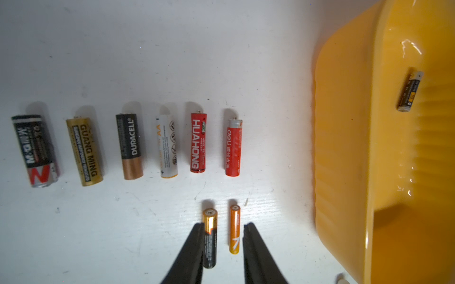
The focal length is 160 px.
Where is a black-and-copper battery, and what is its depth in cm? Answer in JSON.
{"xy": [209, 214], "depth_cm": 14.3}
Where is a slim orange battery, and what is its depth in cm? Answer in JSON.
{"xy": [234, 230], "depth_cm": 15.1}
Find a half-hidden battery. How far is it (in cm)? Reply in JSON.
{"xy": [84, 148], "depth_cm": 11.5}
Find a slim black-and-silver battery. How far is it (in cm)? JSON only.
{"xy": [405, 104], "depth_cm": 17.5}
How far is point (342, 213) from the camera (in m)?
0.132
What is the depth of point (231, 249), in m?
0.153
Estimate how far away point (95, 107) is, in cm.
12.3
